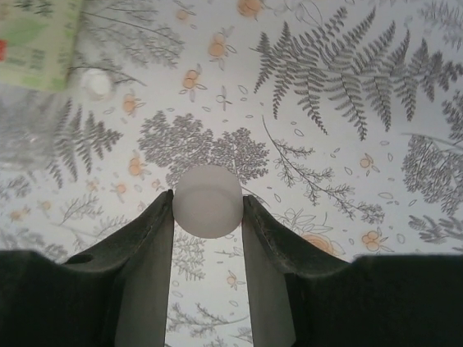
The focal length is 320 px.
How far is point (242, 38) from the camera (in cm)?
27.0
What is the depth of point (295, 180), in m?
0.278
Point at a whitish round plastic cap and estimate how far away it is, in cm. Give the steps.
Position in the image: (208, 207)
Endpoints: (208, 166), (208, 238)
Size in the image = 238 - 166 = 72 px
Actual size ≈ 3.3 cm
Distance = focal length × actual size / size in the image = 320 × 3.3 / 72 = 14.7 cm
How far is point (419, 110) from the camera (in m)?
0.250
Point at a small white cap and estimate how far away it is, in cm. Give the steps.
Position in the image: (97, 82)
Endpoints: (96, 69), (96, 100)
Size in the image = 100 - 69 = 31 px
Actual size ≈ 2.8 cm
Distance = focal length × actual size / size in the image = 320 × 2.8 / 31 = 28.9 cm
